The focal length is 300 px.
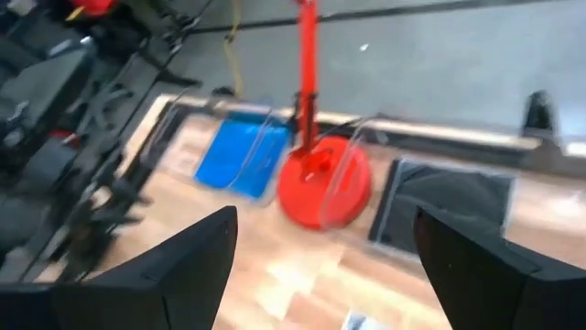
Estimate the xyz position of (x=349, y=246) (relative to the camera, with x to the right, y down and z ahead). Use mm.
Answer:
(69, 109, 397)

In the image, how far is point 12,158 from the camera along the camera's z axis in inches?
14.72

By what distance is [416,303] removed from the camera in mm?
331

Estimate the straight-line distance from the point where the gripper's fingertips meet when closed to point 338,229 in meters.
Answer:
0.32

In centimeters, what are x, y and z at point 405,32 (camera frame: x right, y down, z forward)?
(63.7, -78.8, 175.1)

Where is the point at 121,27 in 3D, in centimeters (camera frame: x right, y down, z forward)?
(-167.0, -129.2, 276.1)

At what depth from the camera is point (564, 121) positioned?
45.01 inches

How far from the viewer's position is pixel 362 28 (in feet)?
6.37

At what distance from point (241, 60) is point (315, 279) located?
232.2cm

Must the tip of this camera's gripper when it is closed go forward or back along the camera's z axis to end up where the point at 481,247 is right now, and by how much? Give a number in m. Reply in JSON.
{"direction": "back", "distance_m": 0.039}

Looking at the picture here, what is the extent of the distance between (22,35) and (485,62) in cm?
330.0

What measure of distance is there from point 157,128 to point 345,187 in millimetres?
553

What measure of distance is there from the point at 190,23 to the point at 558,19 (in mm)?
3124

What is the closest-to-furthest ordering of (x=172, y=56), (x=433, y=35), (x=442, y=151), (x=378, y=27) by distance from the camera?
1. (x=442, y=151)
2. (x=433, y=35)
3. (x=378, y=27)
4. (x=172, y=56)

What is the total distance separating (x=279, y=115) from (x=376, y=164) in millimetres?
209

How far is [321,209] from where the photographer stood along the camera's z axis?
40.9cm

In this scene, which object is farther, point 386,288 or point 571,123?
point 571,123

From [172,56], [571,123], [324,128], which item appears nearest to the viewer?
[324,128]

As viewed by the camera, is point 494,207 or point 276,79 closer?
point 494,207

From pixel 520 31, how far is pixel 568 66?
0.30 meters

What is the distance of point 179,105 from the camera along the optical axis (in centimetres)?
74.8

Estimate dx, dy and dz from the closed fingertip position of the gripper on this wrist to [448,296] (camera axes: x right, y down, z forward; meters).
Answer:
(0.032, 0.019, -0.025)

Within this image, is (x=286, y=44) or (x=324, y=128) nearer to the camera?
(x=324, y=128)

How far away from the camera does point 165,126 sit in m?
0.74

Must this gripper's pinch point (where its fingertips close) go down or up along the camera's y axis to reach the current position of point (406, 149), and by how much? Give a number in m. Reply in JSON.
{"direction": "up", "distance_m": 0.040}

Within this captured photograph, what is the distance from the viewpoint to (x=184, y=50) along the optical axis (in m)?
3.04

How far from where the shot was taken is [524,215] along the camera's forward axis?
321 mm
